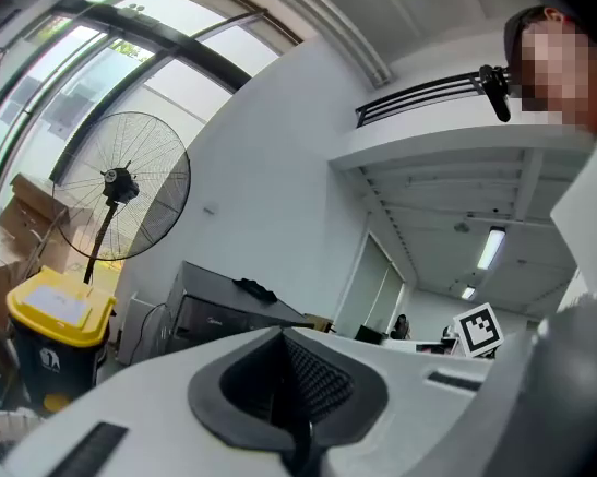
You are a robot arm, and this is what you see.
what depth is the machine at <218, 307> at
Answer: ~43.4 cm
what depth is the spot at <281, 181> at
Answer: ~151.1 cm
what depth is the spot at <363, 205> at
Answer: ~250.0 cm
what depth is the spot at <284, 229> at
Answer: ~157.4 cm
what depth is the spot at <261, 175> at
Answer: ~137.9 cm
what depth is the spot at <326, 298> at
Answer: ~209.3 cm
